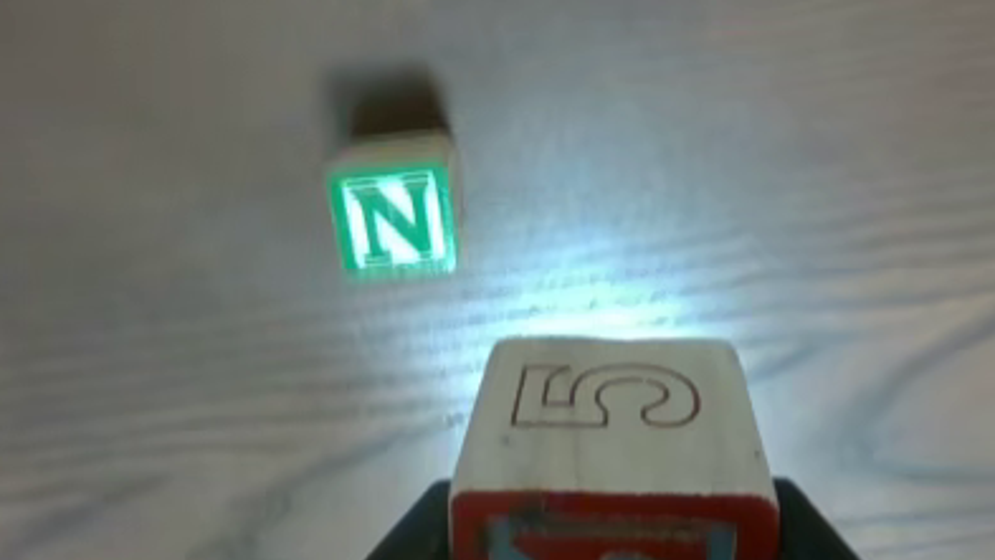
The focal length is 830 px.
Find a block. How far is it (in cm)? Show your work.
Position in the image: (616, 515)
Endpoints: (451, 516), (775, 516)
Size in pixels = 775 - 451 = 324 px
Real size ≈ 2.8 cm
Depth = focal length * real size / size in pixels = 830 * 2.8 / 324 = 7.2 cm
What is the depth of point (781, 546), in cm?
7.4
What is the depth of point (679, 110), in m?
0.234
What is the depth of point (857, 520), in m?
0.288
